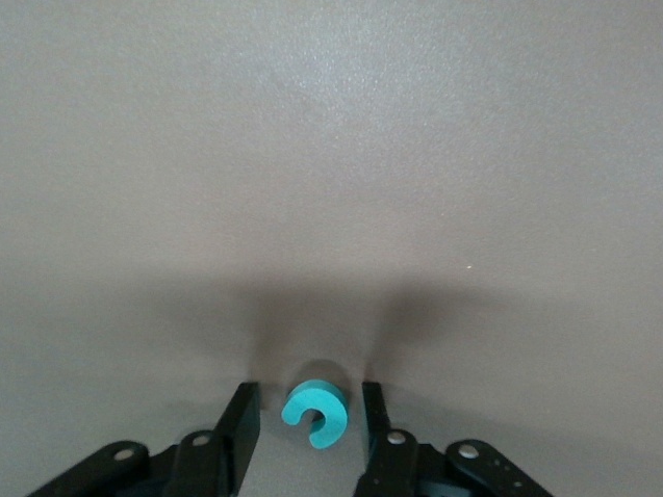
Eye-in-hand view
Operator: Which one's nearer, the spot at pixel (383, 133) or the spot at pixel (376, 468)?
Robot: The spot at pixel (376, 468) is closer to the camera.
Operator: how far away is the spot at pixel (645, 416) from the camera in this shot
[cm]
Robot: Depth: 15.1 cm.
Operator: The spot at pixel (645, 416) from the spot at pixel (35, 104), distance (cm)?
Robot: 25.5 cm
Operator: How far away does the spot at pixel (481, 391) sit from the point where this was shot (cm)?
Robot: Looks like 15.3 cm.
Operator: Need depth of the spot at pixel (270, 255) from the camera. [cm]
Robot: 14.9 cm.
Operator: In the actual world, the spot at pixel (481, 391) is how far from the spot at pixel (383, 133) (cm)?
Robot: They're about 10.3 cm apart.
Operator: For this image, is the spot at pixel (609, 148) less than 31 cm away from the camera? (yes/no)
Robot: Yes.
